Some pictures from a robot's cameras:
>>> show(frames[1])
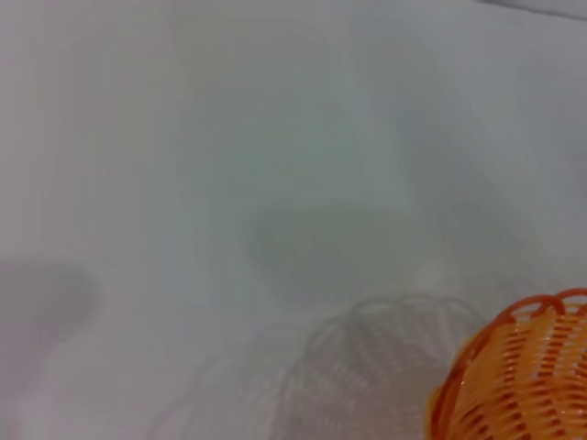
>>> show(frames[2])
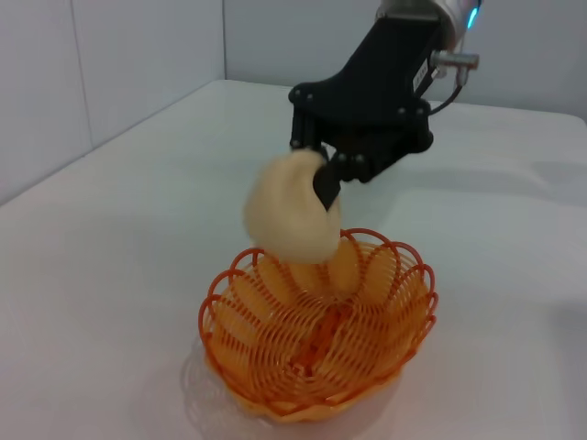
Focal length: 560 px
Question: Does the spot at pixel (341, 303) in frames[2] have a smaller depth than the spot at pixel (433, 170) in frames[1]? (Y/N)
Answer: N.

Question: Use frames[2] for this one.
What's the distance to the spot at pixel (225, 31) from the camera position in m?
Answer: 0.851

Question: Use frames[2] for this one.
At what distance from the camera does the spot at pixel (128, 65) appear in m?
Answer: 0.634

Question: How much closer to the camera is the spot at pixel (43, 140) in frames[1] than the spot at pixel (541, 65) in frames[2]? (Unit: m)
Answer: 0.551

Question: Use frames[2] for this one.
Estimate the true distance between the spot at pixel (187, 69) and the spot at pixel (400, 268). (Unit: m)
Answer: 0.506

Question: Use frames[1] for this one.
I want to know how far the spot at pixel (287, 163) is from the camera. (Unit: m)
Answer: 0.266

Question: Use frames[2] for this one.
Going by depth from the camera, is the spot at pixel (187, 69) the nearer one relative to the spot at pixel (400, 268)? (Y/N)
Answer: N.

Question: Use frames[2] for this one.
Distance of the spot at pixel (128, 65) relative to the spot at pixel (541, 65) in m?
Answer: 0.539

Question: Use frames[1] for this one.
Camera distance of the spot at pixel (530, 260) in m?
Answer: 0.327

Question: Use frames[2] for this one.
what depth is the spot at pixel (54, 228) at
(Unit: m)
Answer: 0.452

